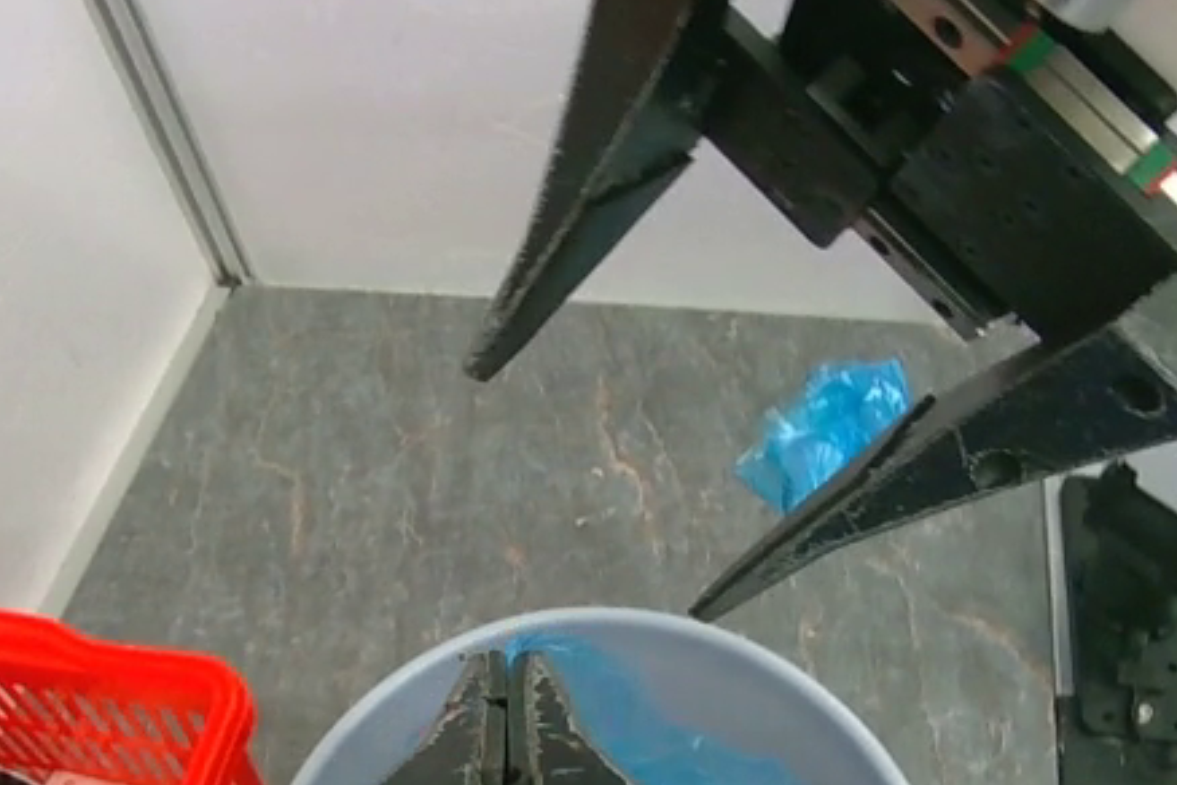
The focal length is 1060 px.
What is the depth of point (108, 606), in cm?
80.0
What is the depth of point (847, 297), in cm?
86.7
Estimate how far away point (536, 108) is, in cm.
82.5
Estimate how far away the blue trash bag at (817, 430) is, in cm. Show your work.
Actual size ≈ 15.0 cm
Opposite edges: (753, 491), (892, 360)
Size in pixels = √((892 − 753)² + (491 − 360)²) = 191 px
Depth = focal length × actual size ÷ size in pixels = 1060 × 15.0 ÷ 191 = 83.2 cm
